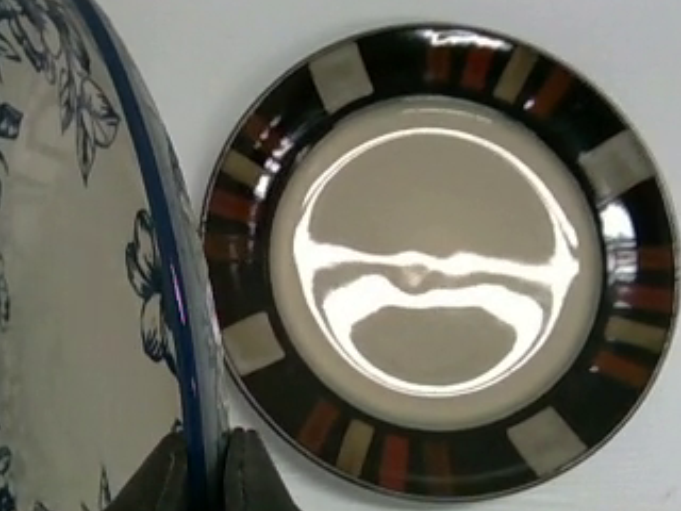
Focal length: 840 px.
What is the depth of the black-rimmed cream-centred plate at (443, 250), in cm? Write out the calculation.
True size ≈ 22.5 cm
Edges: (398, 29), (491, 494)
Apparent size = √((491 − 398)² + (494 − 29)²) = 474 px
Depth = focal length × true size ÷ apparent size = 840 × 22.5 ÷ 474 = 39.9 cm
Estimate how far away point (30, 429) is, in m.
0.244
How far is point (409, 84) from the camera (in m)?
0.411
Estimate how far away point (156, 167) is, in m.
0.142
